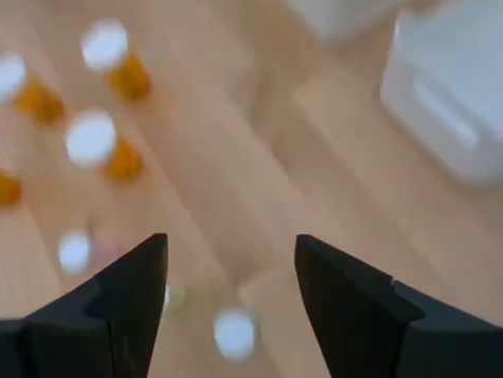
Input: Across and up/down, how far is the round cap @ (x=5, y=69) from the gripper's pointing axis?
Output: Left 20.7 centimetres and up 4.9 centimetres
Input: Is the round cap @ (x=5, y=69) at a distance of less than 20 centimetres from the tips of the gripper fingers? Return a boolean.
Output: False
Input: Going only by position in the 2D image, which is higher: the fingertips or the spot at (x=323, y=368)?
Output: The fingertips
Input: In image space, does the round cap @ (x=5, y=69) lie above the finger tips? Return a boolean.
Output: True
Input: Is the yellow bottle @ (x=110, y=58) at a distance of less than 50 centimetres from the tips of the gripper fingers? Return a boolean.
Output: True
